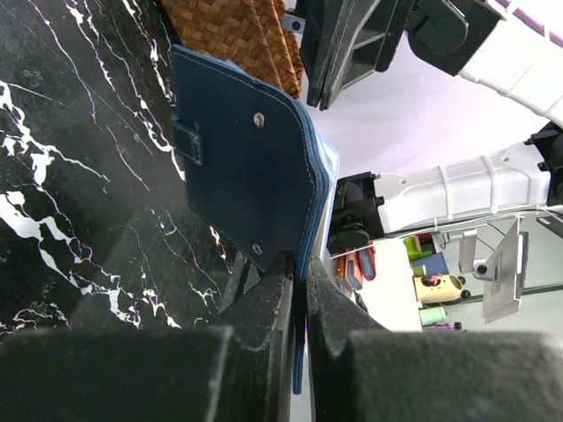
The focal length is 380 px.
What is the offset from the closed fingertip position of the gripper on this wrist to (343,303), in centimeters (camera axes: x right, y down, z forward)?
(0.8, 0.3, -5.8)

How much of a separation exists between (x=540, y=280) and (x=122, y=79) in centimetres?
343.0

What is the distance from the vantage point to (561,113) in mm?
346

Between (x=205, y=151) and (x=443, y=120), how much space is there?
2.124 ft

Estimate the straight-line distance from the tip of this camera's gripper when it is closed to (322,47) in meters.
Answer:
0.12

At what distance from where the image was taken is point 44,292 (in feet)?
0.62

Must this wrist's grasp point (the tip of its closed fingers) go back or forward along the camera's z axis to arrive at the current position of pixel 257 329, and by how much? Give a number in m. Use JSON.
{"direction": "back", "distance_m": 0.073}

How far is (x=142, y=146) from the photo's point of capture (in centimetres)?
28.4

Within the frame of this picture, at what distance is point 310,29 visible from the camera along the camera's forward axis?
241 mm

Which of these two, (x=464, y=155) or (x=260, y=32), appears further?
(x=464, y=155)

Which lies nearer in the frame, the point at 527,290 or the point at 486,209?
the point at 486,209

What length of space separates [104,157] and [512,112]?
717 mm

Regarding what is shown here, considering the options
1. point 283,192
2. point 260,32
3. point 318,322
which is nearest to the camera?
point 318,322

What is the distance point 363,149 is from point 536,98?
440 mm

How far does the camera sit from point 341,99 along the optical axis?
71.3 cm

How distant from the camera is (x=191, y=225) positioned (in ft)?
1.07

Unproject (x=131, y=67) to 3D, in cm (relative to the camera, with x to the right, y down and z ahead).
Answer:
(-11.1, -10.7, 29.0)

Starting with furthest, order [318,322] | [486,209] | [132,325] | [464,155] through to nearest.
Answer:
1. [464,155]
2. [486,209]
3. [132,325]
4. [318,322]

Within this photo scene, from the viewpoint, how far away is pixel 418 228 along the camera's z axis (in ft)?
1.57

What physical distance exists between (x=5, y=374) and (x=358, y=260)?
86.6 cm

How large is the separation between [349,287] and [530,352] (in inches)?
35.08

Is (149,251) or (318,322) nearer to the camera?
(318,322)

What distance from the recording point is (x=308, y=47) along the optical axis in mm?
243

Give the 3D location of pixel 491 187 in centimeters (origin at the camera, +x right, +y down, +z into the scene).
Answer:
(24.2, -2.7, 42.2)

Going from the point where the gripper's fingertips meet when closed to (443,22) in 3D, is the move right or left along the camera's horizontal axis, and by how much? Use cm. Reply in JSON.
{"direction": "right", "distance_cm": 11.8}

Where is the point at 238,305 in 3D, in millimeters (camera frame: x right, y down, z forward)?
(-10, 22, 91)

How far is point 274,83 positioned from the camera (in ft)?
1.23
